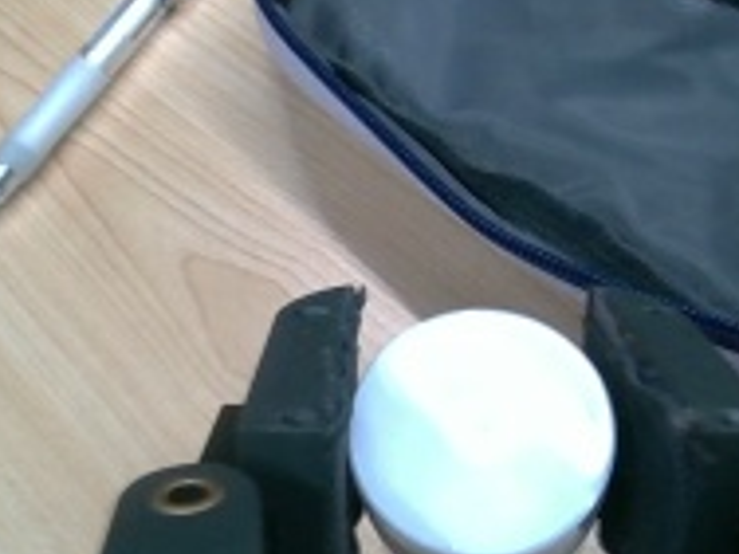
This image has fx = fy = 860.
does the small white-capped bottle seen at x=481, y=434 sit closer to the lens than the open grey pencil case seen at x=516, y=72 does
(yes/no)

Yes.

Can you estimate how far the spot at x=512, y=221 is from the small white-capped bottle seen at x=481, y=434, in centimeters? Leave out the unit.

11.6

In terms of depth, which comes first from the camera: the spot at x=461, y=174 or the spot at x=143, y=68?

spot at x=461, y=174

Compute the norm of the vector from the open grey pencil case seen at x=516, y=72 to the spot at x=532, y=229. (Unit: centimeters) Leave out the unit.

4.9

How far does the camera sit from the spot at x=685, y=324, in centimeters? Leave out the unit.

9.3

